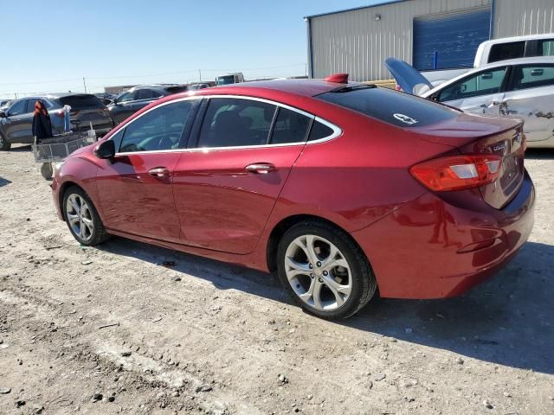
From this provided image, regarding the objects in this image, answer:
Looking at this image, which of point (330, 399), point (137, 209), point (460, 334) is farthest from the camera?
point (137, 209)

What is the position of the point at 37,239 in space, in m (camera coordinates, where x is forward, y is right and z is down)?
(5.58, -2.87, 0.38)

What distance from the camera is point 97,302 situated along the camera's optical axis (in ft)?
12.4

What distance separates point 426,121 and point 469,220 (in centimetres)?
84

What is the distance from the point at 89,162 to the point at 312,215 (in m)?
2.74

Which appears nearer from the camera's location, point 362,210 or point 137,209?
point 362,210

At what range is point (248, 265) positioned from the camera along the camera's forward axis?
11.5 ft

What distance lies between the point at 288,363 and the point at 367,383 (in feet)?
1.62

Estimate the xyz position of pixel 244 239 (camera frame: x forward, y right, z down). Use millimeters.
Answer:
(3418, -238, 232)

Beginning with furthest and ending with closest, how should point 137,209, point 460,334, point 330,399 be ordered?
1. point 137,209
2. point 460,334
3. point 330,399

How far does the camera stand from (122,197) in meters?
4.30

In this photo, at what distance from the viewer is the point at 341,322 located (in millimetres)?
3184

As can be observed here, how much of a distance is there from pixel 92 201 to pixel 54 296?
1.11 metres

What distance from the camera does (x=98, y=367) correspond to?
9.56ft

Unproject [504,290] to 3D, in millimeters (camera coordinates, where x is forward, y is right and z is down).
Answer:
(3400, 1659, 610)

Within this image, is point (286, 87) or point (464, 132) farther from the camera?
point (286, 87)

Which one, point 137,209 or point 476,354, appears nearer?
point 476,354

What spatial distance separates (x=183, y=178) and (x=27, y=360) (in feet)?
5.42

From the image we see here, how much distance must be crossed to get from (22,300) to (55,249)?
1280 mm

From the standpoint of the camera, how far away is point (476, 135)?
8.97ft

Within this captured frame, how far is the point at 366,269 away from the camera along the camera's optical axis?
9.47 ft

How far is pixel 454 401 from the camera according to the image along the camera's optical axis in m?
2.37

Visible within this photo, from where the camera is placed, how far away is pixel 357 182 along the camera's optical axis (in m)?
2.75
